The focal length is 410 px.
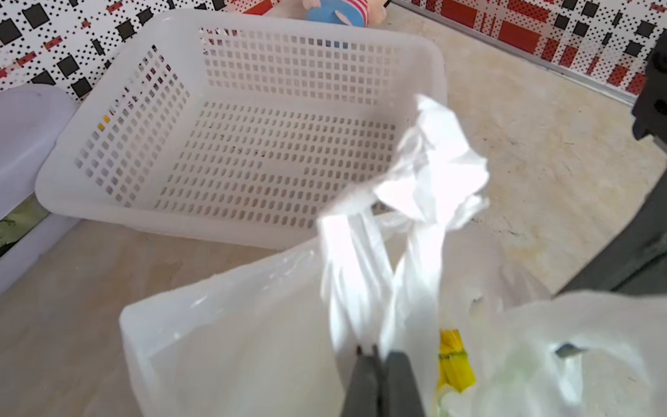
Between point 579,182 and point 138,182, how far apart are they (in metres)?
0.51

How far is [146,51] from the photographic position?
18.78 inches

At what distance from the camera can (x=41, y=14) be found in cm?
45.8

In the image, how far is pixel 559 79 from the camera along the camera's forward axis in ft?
1.84

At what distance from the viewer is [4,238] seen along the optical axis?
418mm

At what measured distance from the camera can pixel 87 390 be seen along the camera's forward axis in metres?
0.41

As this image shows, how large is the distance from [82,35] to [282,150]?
268 millimetres

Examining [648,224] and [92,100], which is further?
[92,100]

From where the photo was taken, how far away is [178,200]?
19.29 inches

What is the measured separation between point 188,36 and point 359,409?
0.52 m

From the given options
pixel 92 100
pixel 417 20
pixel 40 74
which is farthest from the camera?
pixel 417 20

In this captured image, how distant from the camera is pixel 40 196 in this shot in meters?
0.38

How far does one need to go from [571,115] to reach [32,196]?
622 millimetres

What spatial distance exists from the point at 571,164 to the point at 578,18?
9.59 inches

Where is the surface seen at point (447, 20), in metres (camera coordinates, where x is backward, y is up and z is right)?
(-0.708, 0.325, 0.211)

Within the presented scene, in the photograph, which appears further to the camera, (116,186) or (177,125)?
(177,125)

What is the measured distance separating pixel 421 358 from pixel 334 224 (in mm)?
35

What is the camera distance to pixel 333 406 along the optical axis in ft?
0.59

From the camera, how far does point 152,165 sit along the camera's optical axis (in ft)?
1.63

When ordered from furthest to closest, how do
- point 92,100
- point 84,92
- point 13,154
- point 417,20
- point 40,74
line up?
point 417,20 → point 84,92 → point 40,74 → point 92,100 → point 13,154

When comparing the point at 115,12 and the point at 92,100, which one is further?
the point at 115,12

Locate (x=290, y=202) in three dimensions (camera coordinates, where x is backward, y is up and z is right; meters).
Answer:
(-0.482, 0.009, -0.046)

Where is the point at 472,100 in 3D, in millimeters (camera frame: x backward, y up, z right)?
(-549, 142, 196)
